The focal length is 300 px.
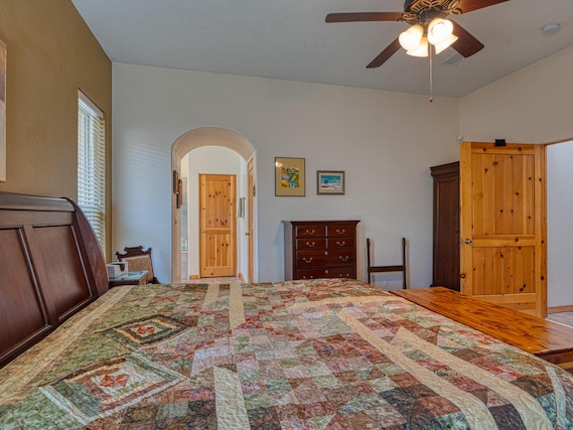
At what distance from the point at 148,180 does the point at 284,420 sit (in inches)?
127

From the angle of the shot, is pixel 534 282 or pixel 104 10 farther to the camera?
pixel 534 282

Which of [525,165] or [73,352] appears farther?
[525,165]

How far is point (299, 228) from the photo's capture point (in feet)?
11.0

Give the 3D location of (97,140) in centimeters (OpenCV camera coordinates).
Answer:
(-188, -74, 309)

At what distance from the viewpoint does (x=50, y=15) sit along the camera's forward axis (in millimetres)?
2108

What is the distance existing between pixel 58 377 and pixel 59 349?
24 centimetres

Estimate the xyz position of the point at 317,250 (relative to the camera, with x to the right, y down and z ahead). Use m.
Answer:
(0.35, 0.39, 3.39)

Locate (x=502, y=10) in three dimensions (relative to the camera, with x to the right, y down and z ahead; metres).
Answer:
(1.72, -1.63, 2.38)

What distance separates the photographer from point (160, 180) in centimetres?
343

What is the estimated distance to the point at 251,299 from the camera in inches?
66.5

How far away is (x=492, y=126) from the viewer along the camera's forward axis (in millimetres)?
3806

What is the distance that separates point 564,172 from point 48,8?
214 inches

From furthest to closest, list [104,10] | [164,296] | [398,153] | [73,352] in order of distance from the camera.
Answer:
[398,153], [104,10], [164,296], [73,352]

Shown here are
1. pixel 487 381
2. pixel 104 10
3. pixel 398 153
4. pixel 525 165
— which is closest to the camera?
pixel 487 381

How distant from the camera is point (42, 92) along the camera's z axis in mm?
2004

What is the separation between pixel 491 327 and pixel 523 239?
2561mm

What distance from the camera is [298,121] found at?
3.77m

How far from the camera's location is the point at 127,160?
3.35 m

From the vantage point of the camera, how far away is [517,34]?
108 inches

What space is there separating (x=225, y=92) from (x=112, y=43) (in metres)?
1.15

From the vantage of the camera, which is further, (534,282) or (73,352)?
(534,282)

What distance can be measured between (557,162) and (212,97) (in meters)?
4.32
